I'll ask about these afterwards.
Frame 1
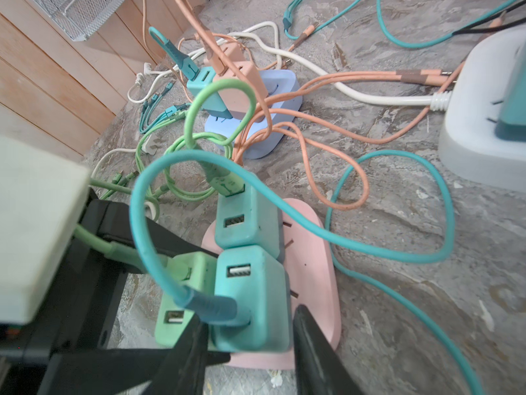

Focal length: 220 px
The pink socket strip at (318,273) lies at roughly 0.13 meters from the camera.
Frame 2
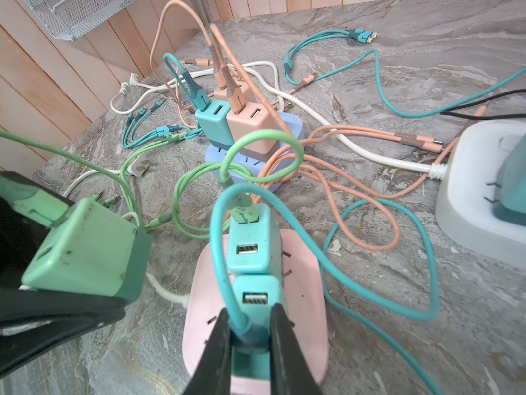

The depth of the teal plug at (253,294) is 0.11 meters.
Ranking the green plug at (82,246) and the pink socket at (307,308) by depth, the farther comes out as the pink socket.
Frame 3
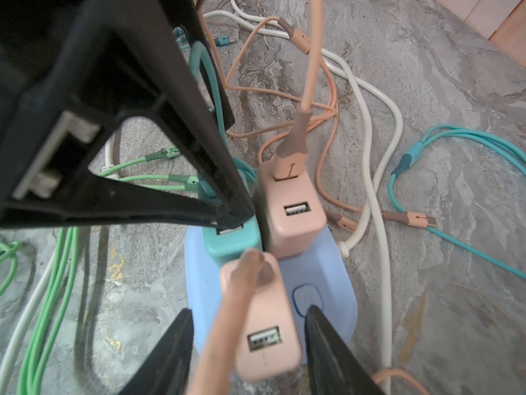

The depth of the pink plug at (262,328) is 0.09 meters.
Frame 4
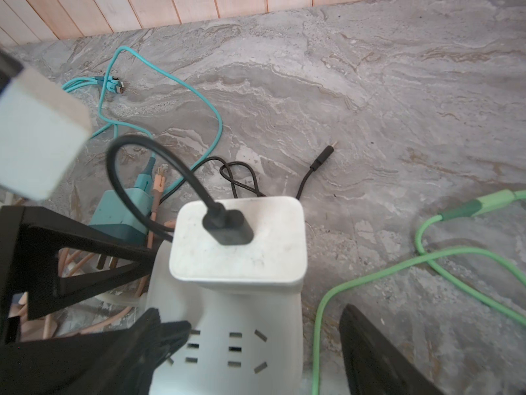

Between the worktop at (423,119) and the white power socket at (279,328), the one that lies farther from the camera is the worktop.
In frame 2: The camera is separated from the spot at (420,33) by 0.32 meters.
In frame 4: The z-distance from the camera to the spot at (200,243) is 0.09 meters.
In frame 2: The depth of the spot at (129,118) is 0.42 meters.
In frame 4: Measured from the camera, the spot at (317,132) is 0.21 meters away.
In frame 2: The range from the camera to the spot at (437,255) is 0.17 meters.
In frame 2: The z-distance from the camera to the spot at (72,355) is 0.19 meters.
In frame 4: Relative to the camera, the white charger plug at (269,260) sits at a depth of 0.08 meters.
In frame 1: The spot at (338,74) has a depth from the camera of 0.23 meters.
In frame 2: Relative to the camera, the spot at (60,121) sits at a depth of 0.49 meters.
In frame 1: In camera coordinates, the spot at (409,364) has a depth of 0.12 meters.
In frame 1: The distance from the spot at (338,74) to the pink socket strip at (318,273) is 0.19 meters.
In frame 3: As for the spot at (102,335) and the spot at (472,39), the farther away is the spot at (472,39).
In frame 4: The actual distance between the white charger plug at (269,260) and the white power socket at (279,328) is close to 0.06 meters.
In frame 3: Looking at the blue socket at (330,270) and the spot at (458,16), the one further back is the spot at (458,16).
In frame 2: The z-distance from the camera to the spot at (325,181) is 0.21 meters.
